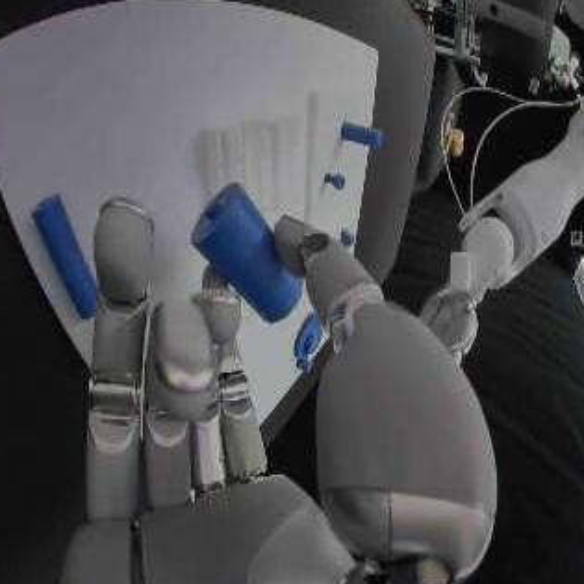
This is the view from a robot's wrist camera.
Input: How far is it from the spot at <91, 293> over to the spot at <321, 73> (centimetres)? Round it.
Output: Somewhere around 23 centimetres.
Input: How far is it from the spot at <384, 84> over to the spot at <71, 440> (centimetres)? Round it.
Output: Somewhere around 48 centimetres.
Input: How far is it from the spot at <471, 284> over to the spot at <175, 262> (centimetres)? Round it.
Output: Somewhere around 39 centimetres.
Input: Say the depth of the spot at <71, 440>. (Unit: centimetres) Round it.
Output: Depth: 11 centimetres.
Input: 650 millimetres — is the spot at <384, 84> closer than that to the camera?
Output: yes
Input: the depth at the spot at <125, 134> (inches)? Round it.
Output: Around 4 inches.
